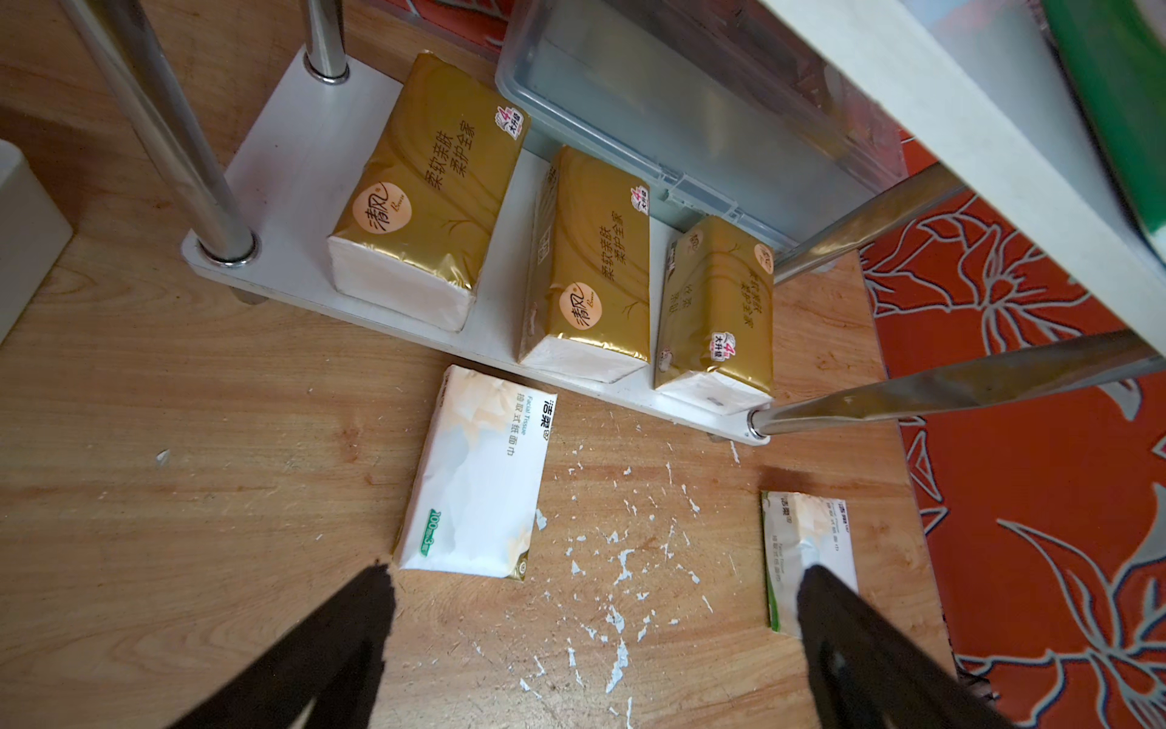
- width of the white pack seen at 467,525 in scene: 3.5 in.
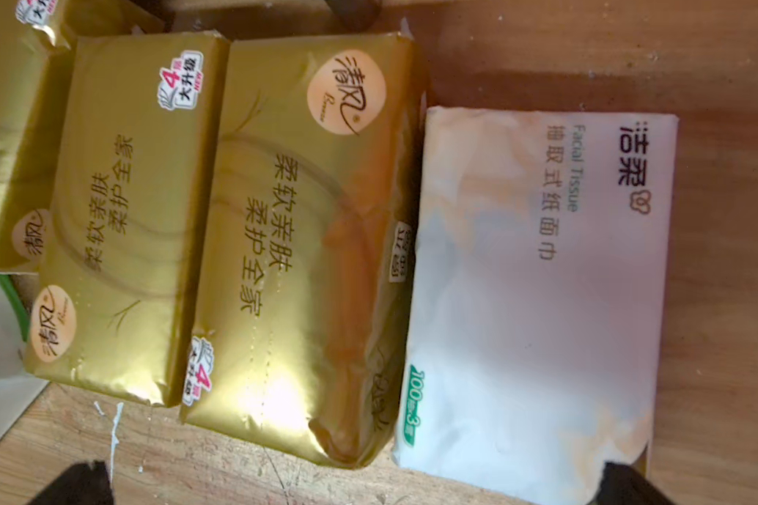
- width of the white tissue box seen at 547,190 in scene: 3.3 in.
